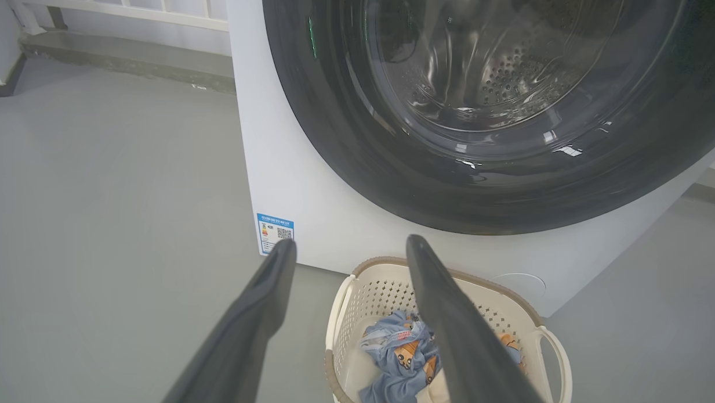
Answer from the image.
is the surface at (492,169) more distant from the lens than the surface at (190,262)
no
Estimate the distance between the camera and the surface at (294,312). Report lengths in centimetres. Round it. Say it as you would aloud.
fifty centimetres
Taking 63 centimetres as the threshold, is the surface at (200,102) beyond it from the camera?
yes
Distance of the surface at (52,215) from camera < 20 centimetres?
no
